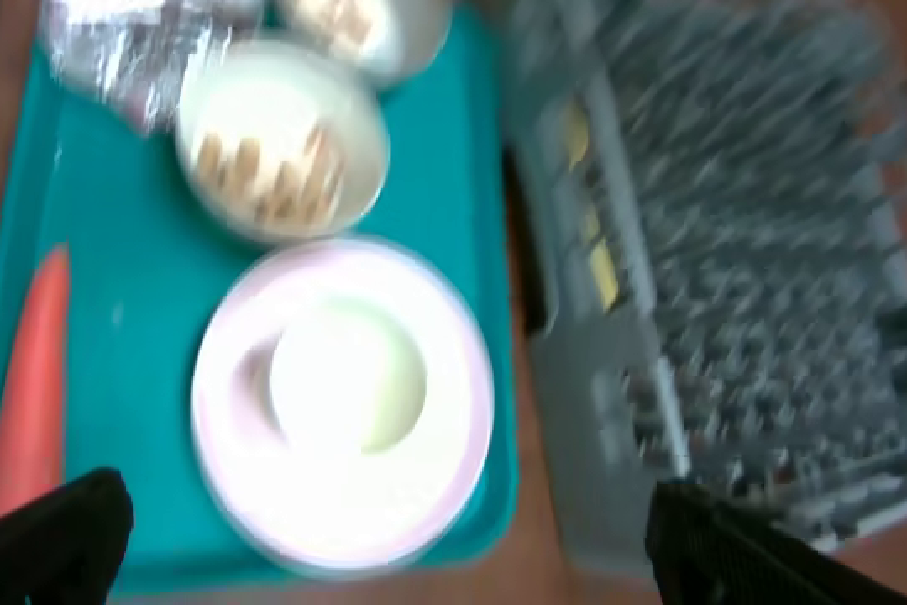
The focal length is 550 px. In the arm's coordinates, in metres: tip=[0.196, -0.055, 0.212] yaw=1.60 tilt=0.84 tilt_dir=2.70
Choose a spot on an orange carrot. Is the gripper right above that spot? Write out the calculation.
Orange carrot: at (24, 471)
Going straight down, the gripper lands at: (198, 466)
Offset right in the image ≈ -0.074 m
Offset up in the image ≈ -0.002 m
Image right, in the arm's axes = (cos(yaw), sin(yaw)) = (cos(1.60), sin(1.60)) = (-0.029, 1.000)
Image up, in the arm's axes = (-sin(yaw), cos(yaw)) = (-1.000, -0.029)
Move = offset right × image right + offset up × image up = -0.074 × (-0.029, 1.000) + (-0.002) × (-1.000, -0.029) = (0.004, -0.074) m
New position = tip + move = (0.196, -0.055) + (0.004, -0.074) = (0.200, -0.129) m
Distance to move = √(0.004² + (-0.074)²) = 0.074 m
Lined up (within 0.02 m)? 0.074 ≥ 0.02, so no
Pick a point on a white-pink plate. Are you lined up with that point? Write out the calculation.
White-pink plate: at (341, 515)
Going straight down, the gripper lands at: (198, 466)
Offset right in the image ≈ 0.082 m
Offset up in the image ≈ -0.026 m
Image right, in the arm's axes = (cos(yaw), sin(yaw)) = (cos(1.60), sin(1.60)) = (-0.029, 1.000)
Image up, in the arm's axes = (-sin(yaw), cos(yaw)) = (-1.000, -0.029)
Move = offset right × image right + offset up × image up = 0.082 × (-0.029, 1.000) + (-0.026) × (-1.000, -0.029) = (0.024, 0.083) m
New position = tip + move = (0.196, -0.055) + (0.024, 0.083) = (0.220, 0.028) m
Distance to move = √(0.024² + 0.083²) = 0.086 m
Lined up (within 0.02 m)? 0.086 ≥ 0.02, so no
